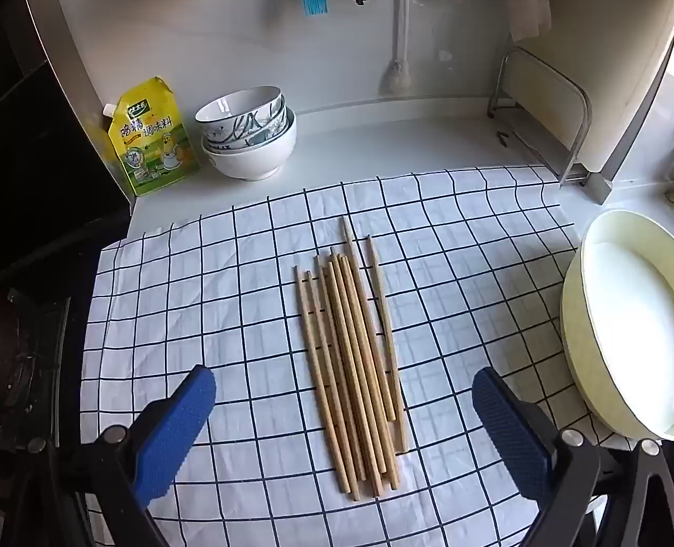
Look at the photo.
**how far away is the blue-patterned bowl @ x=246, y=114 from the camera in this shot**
32.8 cm

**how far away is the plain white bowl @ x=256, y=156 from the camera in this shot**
37.5 cm

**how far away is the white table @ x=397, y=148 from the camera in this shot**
47.1 cm

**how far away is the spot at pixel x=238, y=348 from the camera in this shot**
30.9 cm

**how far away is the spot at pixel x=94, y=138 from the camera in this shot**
33.8 cm

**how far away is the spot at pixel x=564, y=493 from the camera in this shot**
4.3 cm

